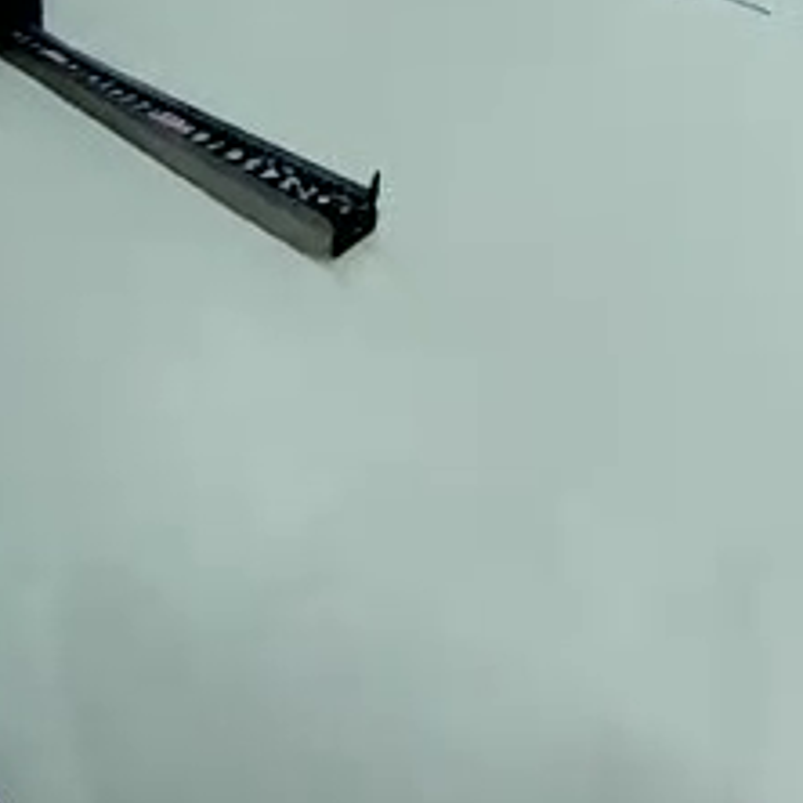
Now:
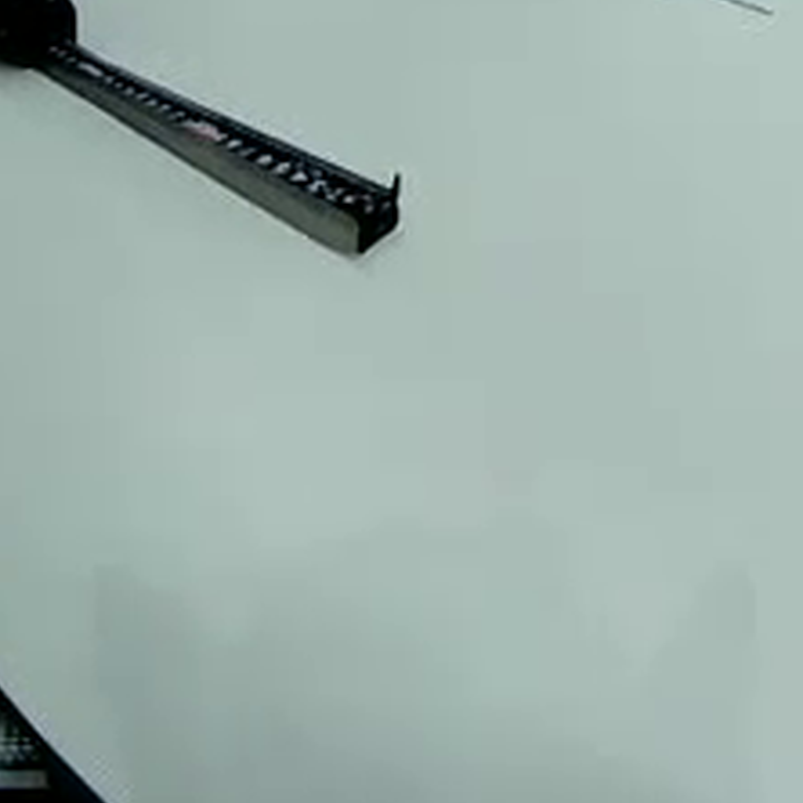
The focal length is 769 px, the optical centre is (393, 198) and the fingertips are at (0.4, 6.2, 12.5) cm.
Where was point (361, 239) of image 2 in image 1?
[335, 242]
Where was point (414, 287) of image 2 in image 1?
[393, 290]
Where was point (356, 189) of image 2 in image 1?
[331, 189]
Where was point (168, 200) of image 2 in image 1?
[135, 198]
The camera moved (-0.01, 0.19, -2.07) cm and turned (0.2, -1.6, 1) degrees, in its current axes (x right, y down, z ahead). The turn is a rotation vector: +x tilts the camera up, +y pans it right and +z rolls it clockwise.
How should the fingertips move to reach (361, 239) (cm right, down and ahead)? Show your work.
Same point in image 1: (335, 242)
Lens distortion: small
With the camera's turn undone = (335, 242) rotated by (-0.2, 1.6, -1) degrees = (357, 245)
Parallax in y = 245 - 239 = 6 px, too small to triangulate
Depth by eye ≈ 29.3 cm
Right of the camera = (x - centre x) * depth / focal length = (361 - 393) * 29.3 / 769 = -1.2 cm
Down from the camera = (y - centre y) * depth / focal length = (239 - 198) * 29.3 / 769 = 1.6 cm
Offset = (right, down, depth) - fingertips = (-1.2, 1.6, 29.3) - (0.4, 6.2, 12.5) = (-1.6, -4.6, 16.8) cm
Would the fingertips close on that exact spot? no
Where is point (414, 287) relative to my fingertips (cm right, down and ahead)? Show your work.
Same point in image 1: (393, 290)
Lens distortion: small
With the camera's turn undone = (393, 290) rotated by (-0.2, 1.6, -1) degrees = (416, 293)
Parallax in y = 293 - 287 = 6 px, too small to triangulate
Depth by eye ≈ 28.4 cm
Right of the camera = (x - centre x) * depth / focal length = (414 - 393) * 28.4 / 769 = 0.8 cm
Down from the camera = (y - centre y) * depth / focal length = (287 - 198) * 28.4 / 769 = 3.3 cm
Offset = (right, down, depth) - fingertips = (0.8, 3.3, 28.4) - (0.4, 6.2, 12.5) = (0.4, -2.9, 15.9) cm
Would the fingertips close on that exact spot? no
